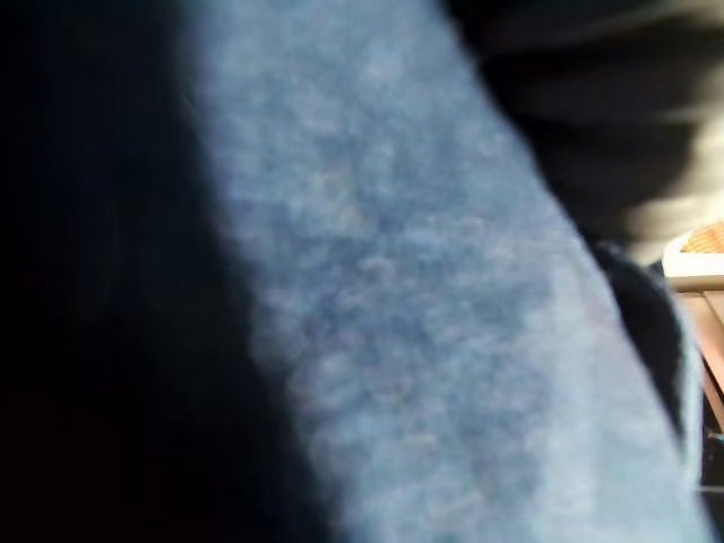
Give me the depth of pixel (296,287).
6.1 centimetres.
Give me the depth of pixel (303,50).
6.0 centimetres.
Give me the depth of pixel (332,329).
5.9 centimetres.
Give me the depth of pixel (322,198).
6.4 centimetres.
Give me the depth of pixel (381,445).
4.9 centimetres.
